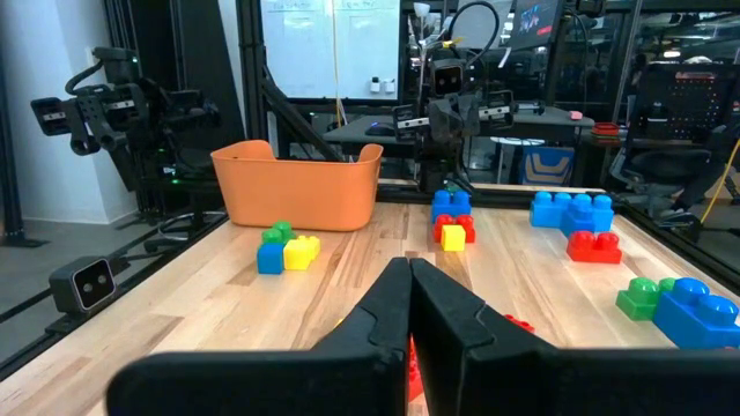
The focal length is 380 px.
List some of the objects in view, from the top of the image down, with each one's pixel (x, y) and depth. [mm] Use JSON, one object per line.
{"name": "whiteboard", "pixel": [297, 34], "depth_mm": 3116}
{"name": "orange plastic bin", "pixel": [257, 188], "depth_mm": 598}
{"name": "blue toy block", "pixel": [545, 212], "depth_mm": 652}
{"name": "blue toy block", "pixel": [602, 212], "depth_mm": 610}
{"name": "blue toy block", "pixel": [578, 216], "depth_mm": 602}
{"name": "red toy block", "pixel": [443, 220], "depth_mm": 589}
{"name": "red toy block", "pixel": [466, 222], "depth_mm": 583}
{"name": "green toy block", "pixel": [285, 228], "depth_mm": 539}
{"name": "green toy block", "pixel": [271, 235], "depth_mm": 517}
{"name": "yellow toy block", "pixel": [453, 238], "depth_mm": 560}
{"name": "red toy block", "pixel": [582, 245], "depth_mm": 533}
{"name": "yellow toy block", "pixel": [297, 254], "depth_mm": 489}
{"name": "blue toy block", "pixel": [269, 257], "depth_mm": 477}
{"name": "green toy block", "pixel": [639, 302], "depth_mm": 401}
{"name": "blue toy block", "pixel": [692, 317], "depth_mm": 349}

